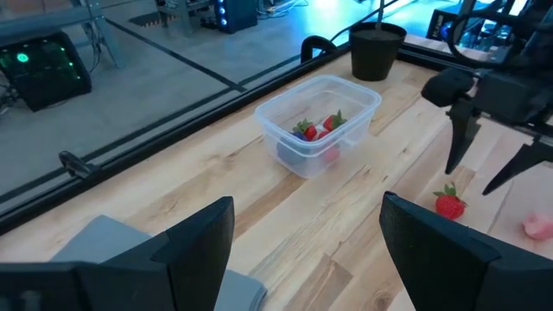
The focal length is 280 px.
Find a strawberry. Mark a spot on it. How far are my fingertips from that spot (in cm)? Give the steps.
Where the fingertips would meet: pixel (305, 207), depth ≈ 11.0 cm
Strawberry: pixel (450, 206), depth ≈ 34.4 cm
Forward = object depth − fingertip depth = 34.4 − 11.0 = 23.4 cm
Right of the fingertips ≈ 20.2 cm
Down from the fingertips ≈ 4.0 cm
Distance = √(forward² + right² + down²) = √(23.4² + 20.2² + 4.0²) = 31.2 cm
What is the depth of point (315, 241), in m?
0.340
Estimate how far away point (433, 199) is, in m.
0.381
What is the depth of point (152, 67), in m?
2.747
